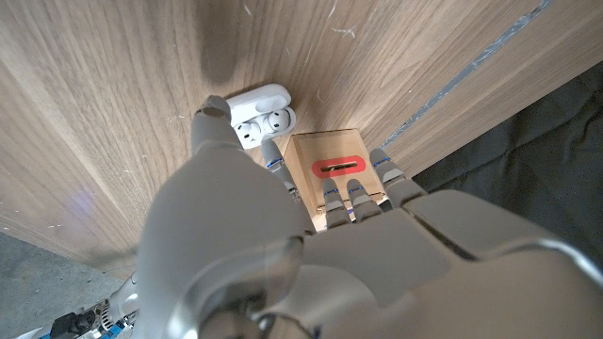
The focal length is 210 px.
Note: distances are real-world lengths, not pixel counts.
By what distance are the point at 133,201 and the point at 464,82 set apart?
411mm

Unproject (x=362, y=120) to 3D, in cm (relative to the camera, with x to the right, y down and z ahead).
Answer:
(7.7, -6.0, 24.8)

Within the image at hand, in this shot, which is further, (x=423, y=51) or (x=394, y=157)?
(x=394, y=157)

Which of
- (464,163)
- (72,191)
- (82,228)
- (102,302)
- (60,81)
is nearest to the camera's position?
(60,81)

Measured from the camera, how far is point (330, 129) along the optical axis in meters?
0.243

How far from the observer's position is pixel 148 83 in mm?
136

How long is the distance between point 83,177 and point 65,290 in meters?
0.650

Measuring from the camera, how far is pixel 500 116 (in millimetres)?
362

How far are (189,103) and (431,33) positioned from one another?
19.6 cm

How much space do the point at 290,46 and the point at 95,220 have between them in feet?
1.024

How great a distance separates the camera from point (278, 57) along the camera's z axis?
14.8cm

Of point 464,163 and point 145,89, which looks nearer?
point 145,89

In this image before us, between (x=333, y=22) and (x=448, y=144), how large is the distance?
0.389 m

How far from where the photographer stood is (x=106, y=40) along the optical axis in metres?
0.110

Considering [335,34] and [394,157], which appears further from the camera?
[394,157]

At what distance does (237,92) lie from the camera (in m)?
0.163

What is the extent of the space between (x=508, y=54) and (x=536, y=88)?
16.3 cm

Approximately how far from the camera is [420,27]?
0.160m

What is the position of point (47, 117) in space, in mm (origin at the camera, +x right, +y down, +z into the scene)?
(-160, -34, 135)

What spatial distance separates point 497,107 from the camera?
327 millimetres

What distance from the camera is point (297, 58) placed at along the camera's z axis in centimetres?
15.3

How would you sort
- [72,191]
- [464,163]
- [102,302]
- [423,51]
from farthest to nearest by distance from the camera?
[464,163], [102,302], [72,191], [423,51]

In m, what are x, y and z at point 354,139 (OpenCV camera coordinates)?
(0.066, -0.037, 0.240)
